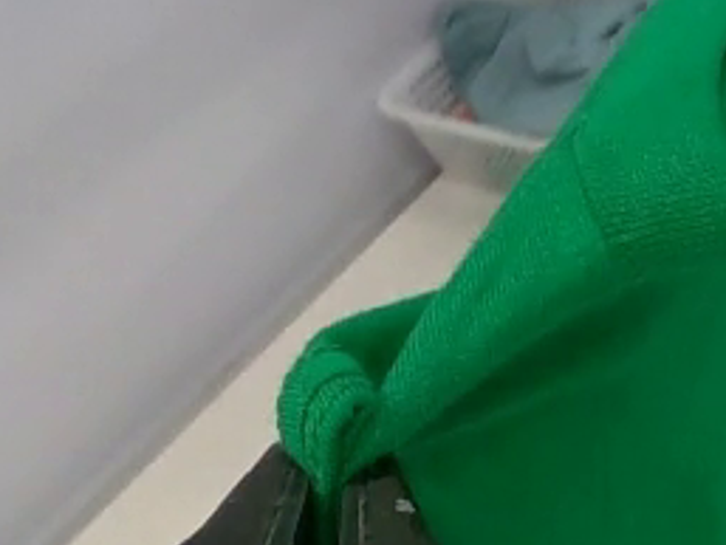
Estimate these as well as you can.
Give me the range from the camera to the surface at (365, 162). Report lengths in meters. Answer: Estimated at 1.081 meters.
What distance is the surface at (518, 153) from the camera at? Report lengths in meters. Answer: I'd say 0.954 meters.
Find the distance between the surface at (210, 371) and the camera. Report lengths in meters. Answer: It's 1.003 meters away.
